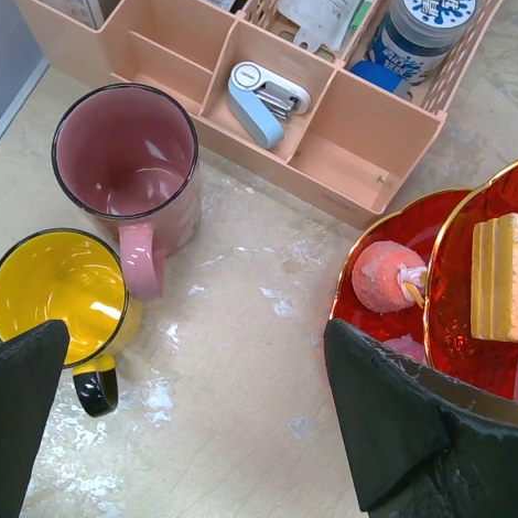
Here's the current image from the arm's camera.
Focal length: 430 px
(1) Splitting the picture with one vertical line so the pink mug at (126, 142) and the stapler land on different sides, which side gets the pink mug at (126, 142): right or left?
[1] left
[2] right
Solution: 1
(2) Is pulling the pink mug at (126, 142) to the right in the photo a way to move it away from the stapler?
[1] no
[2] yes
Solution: 1
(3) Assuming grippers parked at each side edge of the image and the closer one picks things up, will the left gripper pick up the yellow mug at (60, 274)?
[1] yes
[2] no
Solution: 1
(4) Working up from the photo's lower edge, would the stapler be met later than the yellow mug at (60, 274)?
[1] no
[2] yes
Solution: 2
